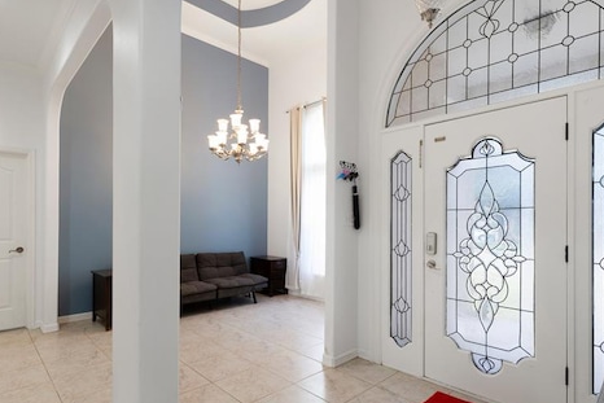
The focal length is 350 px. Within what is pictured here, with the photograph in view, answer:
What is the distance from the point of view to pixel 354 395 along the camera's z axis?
2591mm

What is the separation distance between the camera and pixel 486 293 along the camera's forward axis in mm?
2590

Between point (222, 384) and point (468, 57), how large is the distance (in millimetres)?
3237

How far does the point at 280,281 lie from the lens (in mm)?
6112

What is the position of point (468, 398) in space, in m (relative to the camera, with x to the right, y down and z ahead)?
(1.24, 1.47, 2.54)

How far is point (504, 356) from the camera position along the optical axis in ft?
8.10

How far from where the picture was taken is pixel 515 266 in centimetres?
247

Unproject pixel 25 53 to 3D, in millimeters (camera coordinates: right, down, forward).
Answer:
(-3048, -1615, 3999)

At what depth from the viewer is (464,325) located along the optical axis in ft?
8.79

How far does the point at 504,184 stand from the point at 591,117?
2.01 feet

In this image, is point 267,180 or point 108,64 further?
point 267,180

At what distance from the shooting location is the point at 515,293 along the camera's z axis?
2461 mm

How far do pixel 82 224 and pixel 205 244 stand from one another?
183cm

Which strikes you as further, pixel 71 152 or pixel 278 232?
pixel 278 232

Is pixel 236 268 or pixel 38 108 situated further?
pixel 236 268

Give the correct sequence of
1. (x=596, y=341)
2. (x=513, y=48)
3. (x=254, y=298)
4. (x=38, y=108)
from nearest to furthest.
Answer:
1. (x=596, y=341)
2. (x=513, y=48)
3. (x=38, y=108)
4. (x=254, y=298)

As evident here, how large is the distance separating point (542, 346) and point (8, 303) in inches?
215

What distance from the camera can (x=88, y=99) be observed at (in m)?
4.73

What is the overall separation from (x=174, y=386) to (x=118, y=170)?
3.98ft

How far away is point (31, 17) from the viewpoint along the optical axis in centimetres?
328

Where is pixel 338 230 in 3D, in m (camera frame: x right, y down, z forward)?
(0.34, 0.27, 3.20)

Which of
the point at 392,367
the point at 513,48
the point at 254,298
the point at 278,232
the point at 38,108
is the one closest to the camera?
the point at 513,48

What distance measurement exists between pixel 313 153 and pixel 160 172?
14.3 ft
